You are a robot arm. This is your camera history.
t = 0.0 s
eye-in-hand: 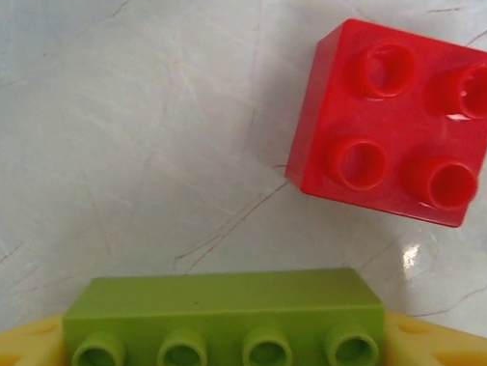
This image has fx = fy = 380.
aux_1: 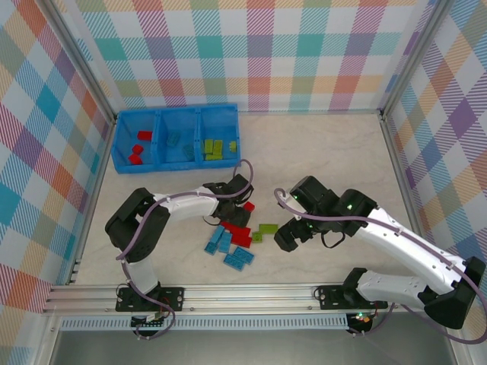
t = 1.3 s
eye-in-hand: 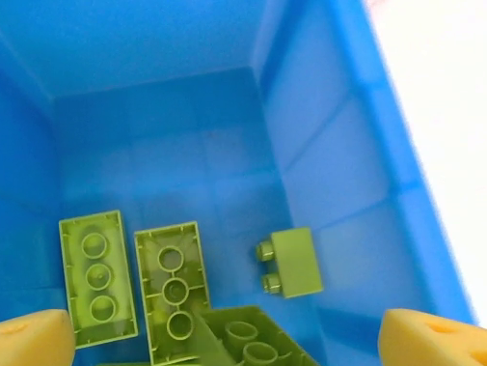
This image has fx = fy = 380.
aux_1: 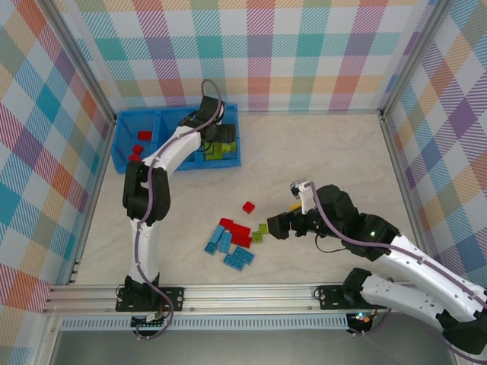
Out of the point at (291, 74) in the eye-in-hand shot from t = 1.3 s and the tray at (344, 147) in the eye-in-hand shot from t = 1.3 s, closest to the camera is the tray at (344, 147) in the eye-in-hand shot from t = 1.3 s.
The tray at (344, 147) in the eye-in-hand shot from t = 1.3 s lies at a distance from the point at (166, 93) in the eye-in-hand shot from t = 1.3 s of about 0.13 m.
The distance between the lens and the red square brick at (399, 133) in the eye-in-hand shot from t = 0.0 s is 0.07 m.
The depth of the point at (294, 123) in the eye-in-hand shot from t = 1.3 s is 0.19 m.
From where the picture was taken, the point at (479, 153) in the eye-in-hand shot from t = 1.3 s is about 0.25 m away.
